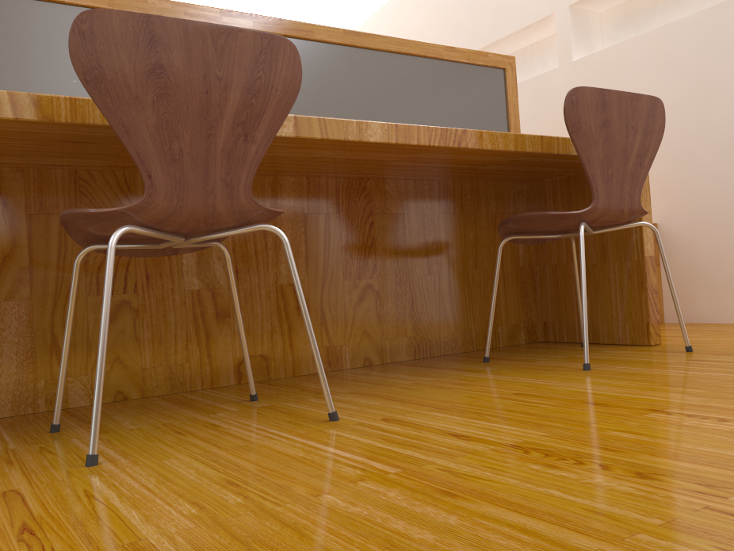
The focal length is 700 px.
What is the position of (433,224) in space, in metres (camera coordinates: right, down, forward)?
(0.21, -0.16, 2.23)

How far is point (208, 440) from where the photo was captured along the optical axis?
1159 millimetres

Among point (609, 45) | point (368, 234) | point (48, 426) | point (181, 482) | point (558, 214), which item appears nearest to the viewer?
point (181, 482)

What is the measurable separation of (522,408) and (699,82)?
6.71 feet

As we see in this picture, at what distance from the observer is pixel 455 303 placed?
2261mm

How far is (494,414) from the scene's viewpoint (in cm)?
120

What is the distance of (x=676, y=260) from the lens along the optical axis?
283cm

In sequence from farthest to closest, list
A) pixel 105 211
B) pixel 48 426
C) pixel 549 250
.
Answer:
pixel 549 250 > pixel 48 426 > pixel 105 211

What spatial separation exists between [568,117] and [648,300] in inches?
27.1

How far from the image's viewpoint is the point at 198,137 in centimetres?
116

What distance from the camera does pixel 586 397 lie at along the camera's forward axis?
1300 millimetres

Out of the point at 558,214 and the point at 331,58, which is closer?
the point at 558,214

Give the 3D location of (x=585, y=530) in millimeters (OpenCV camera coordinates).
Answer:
(197, 230, 630)

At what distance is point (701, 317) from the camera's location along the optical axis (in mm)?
2755

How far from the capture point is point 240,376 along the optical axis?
6.12ft

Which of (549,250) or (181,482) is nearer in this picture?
(181,482)

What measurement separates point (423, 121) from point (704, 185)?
3.98 ft

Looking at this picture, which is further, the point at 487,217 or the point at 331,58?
the point at 487,217

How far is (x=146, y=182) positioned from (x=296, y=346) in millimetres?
907

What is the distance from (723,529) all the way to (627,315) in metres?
1.61

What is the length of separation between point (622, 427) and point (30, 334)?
50.4 inches

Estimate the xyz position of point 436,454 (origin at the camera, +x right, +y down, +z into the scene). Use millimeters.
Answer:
(94, 243, 951)

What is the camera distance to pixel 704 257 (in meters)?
2.73
